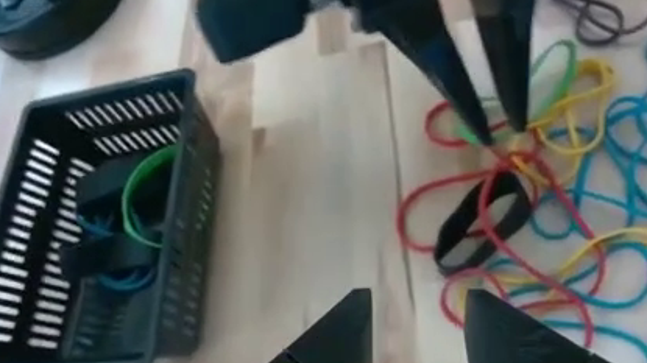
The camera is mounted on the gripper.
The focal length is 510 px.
Q1. Find the real distance, not the image one, between pixel <395, 301> and pixel <45, 42>.
(a) 20.0 in
(b) 5.7 in
(c) 13.2 in
(d) 8.7 in
A1. c

Q2. depth check: pixel <588, 86> vs pixel <134, 193>, which is farther
(a) pixel <588, 86>
(b) pixel <134, 193>
A2. b

Q3. Next: pixel <395, 301> or pixel <45, 42>, which is closer to the camera?
(a) pixel <45, 42>
(b) pixel <395, 301>
A3. b

Q4. Tell me the distance between the camera and pixel <616, 306>.
(a) 2.4 in
(b) 4.3 in
(c) 7.9 in
A4. c

